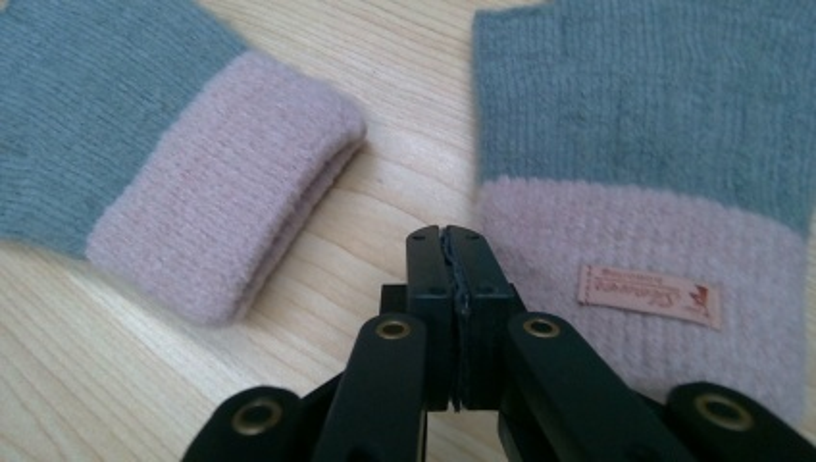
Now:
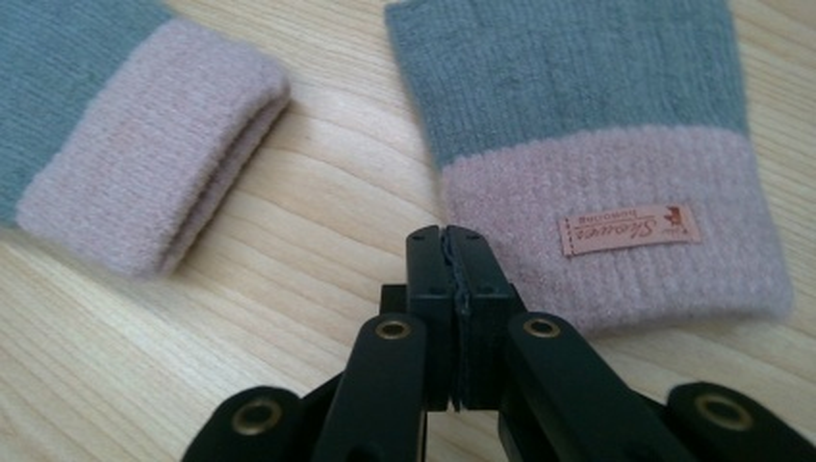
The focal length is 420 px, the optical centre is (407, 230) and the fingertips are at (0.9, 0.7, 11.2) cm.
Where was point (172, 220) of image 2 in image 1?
[247, 268]
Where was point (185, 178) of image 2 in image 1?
[262, 223]
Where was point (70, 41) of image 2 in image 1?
[141, 67]
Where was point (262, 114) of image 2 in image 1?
[338, 156]
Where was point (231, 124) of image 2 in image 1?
[310, 168]
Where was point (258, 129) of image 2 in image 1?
[333, 171]
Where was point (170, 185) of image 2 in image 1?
[246, 230]
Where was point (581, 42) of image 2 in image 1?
[659, 97]
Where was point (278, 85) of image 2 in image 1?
[357, 128]
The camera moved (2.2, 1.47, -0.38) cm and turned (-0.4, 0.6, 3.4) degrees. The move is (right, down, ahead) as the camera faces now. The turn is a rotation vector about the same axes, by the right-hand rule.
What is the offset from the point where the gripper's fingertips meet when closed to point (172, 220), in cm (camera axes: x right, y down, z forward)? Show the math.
Match in image 1: (247, 268)
Lens distortion: small
Without the rotation = (247, 268) rotated by (0.4, -0.6, -3.4) degrees = (245, 275)
Shift in x = 245 − 172 = 73 px
Pixels from centre = 245 − 407 = -162 px
Depth = (focal length × move right − pixels from centre × move ahead) ÷ shift = (420 × 2.2 − (-162) × (-0.38)) ÷ 73 = (924 − 61.56) ÷ 73 = 862.44 ÷ 73 = 11.8 cm
Right of the camera = (x − centre x) × depth ÷ focal length = (172 − 407) × 11.8 ÷ 420 = -6.6 cm
Down from the camera = (y − centre y) × depth ÷ focal length = (220 − 230) × 11.8 ÷ 420 = -0.3 cm
Offset = (right, down, depth) − fingertips = (-6.6, -0.3, 11.8) − (0.9, 0.7, 11.2) = (-7.5, -1.0, 0.6) cm
Would the fingertips close on that exact spot? no
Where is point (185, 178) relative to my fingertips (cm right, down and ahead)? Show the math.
Match in image 1: (262, 223)
Lens distortion: small
Without the rotation = (262, 223) rotated by (0.4, -0.6, -3.4) degrees = (257, 229)
Shift in x = 257 − 185 = 72 px
Pixels from centre = 257 − 407 = -150 px
Depth = (focal length × move right − pixels from centre × move ahead) ÷ shift = (420 × 2.2 − (-150) × (-0.38)) ÷ 72 = (924 − 57) ÷ 72 = 867 ÷ 72 = 12.0 cm
Right of the camera = (x − centre x) × depth ÷ focal length = (185 − 407) × 12.0 ÷ 420 = -6.3 cm
Down from the camera = (y − centre y) × depth ÷ focal length = (178 − 230) × 12.0 ÷ 420 = -1.5 cm
Offset = (right, down, depth) − fingertips = (-6.3, -1.5, 12.0) − (0.9, 0.7, 11.2) = (-7.2, -2.2, 0.8) cm
Would the fingertips close on that exact spot? no
